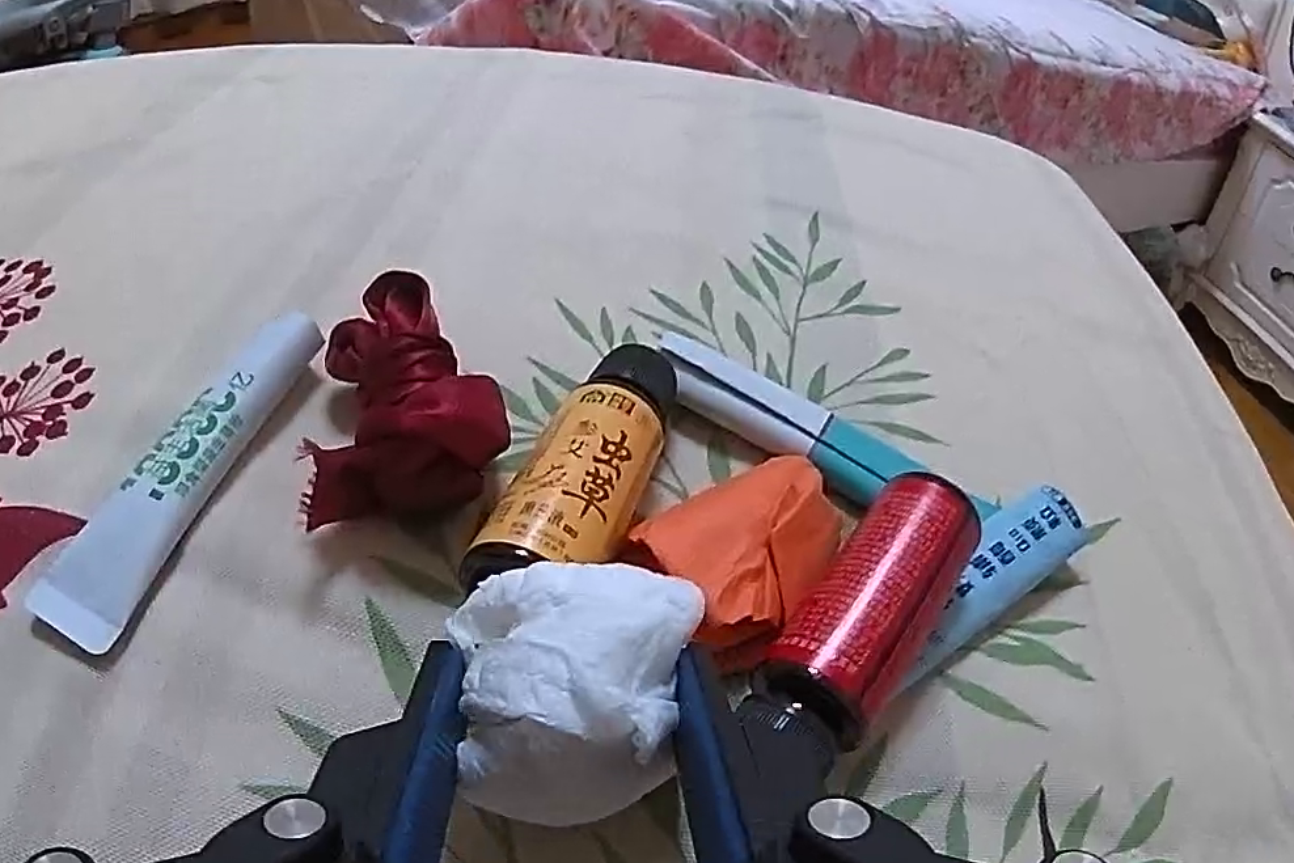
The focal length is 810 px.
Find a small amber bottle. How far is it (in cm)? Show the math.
Position in the image: (571, 500)
Edges: (531, 450), (634, 515)
Size in pixels = √((634 − 531)² + (515 − 450)²) = 122 px
Physical size ≈ 2.3 cm
Distance from the camera = focal length × physical size / size in pixels = 810 × 2.3 / 122 = 15.3 cm
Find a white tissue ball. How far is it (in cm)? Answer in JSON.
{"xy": [571, 648], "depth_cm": 10.9}
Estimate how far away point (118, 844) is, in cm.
11.2
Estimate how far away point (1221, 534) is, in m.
0.181
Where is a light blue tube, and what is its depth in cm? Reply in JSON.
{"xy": [1037, 529], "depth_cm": 16.3}
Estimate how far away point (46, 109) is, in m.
0.330
